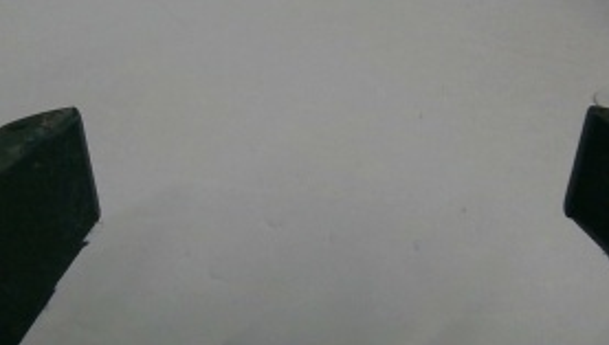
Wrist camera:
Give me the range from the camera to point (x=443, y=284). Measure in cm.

It's roughly 14.4 centimetres from the lens.

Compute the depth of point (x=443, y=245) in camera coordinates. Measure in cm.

15.3 centimetres from the camera.

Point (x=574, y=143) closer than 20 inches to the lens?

yes

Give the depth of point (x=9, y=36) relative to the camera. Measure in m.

The camera is 0.198 metres from point (x=9, y=36).

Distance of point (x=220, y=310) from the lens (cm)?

Estimated at 13.2 centimetres.

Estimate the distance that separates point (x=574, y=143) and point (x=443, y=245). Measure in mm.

Roughly 82 millimetres in a straight line.

